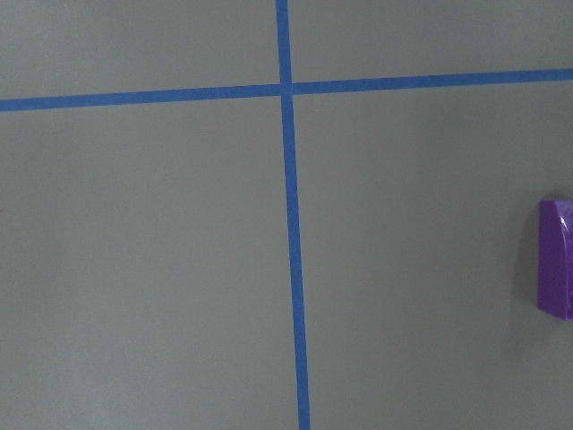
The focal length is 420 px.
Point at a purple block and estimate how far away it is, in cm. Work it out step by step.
Pixel: (556, 217)
Edges: (555, 201), (555, 315)
Size in the image = 315 - 201 = 114 px
True size ≈ 9.2 cm
Depth = focal length × true size / size in the image = 420 × 9.2 / 114 = 33.9 cm
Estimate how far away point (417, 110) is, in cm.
35.0
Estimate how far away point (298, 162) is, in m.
0.352
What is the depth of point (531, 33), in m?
0.347
